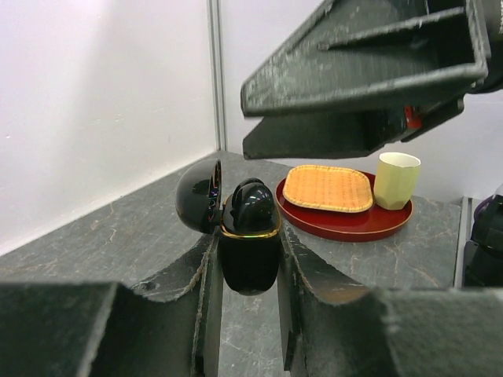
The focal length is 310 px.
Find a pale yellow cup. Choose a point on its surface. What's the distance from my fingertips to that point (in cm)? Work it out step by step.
Where the fingertips would meet: at (252, 228), depth ~ 14.9 cm
Pale yellow cup: at (397, 173), depth ~ 62.4 cm
Forward = object depth - fingertip depth = 62.4 - 14.9 = 47.5 cm
Right of the fingertips ~ 28.9 cm
Down from the fingertips ~ -5.3 cm
Straight-line distance = sqrt(forward**2 + right**2 + down**2) = sqrt(47.5**2 + 28.9**2 + (-5.3)**2) = 55.9 cm
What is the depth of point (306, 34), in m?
0.114
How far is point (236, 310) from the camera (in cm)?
44.9
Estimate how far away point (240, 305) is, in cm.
45.8
